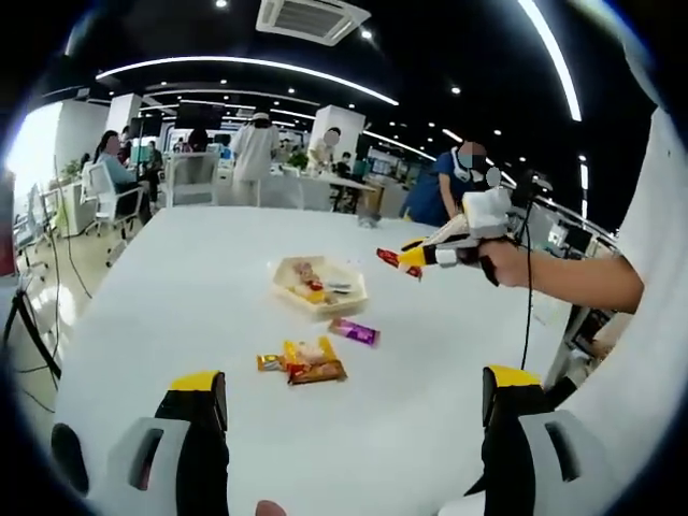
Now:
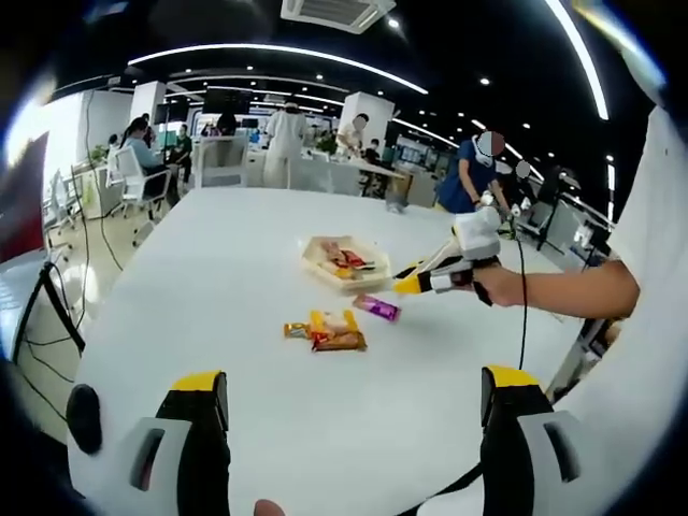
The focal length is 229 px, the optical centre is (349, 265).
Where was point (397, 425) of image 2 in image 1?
[386, 455]
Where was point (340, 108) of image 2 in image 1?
[311, 121]
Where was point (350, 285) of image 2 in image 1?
[325, 309]
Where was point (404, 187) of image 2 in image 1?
[375, 200]
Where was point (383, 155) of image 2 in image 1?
[354, 168]
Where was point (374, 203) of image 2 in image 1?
[346, 219]
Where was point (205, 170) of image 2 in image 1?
[176, 187]
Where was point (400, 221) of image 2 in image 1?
[373, 237]
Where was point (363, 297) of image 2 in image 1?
[339, 321]
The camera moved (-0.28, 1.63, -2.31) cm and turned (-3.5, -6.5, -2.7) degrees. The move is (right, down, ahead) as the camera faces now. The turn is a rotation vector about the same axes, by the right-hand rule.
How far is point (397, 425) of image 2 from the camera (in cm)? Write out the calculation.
In image 1: (386, 455)
Lens distortion: too large to triangulate
Estimated depth ≈ 23.3 cm
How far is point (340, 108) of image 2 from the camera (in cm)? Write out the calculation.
In image 1: (311, 121)
Lens distortion: too large to triangulate
Estimated depth ≈ 543.0 cm
